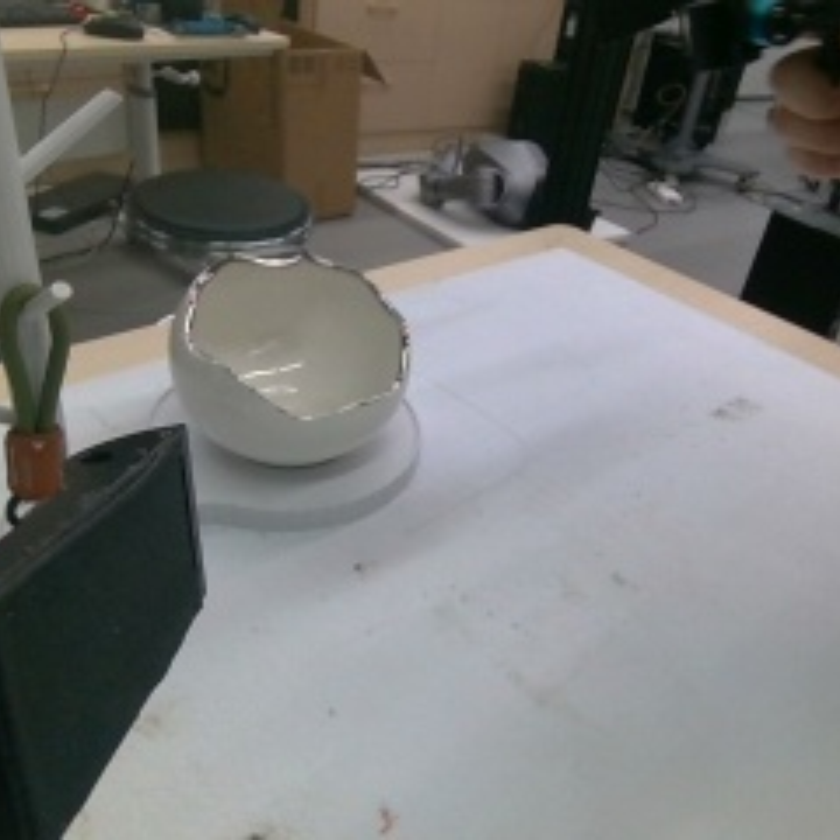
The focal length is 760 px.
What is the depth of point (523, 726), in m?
0.34
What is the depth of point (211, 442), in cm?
45.7
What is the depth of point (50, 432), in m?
0.34
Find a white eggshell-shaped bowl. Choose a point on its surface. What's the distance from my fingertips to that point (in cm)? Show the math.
Where the fingertips would meet: pixel (534, 470), depth ≈ 11.4 cm
White eggshell-shaped bowl: pixel (292, 344), depth ≈ 47.8 cm
Forward = object depth − fingertip depth = 47.8 − 11.4 = 36.4 cm
Right of the fingertips ≈ -12.1 cm
Down from the fingertips ≈ -5.5 cm
Total distance = √(forward² + right² + down²) = √(36.4² + (-12.1)² + (-5.5)²) = 38.8 cm
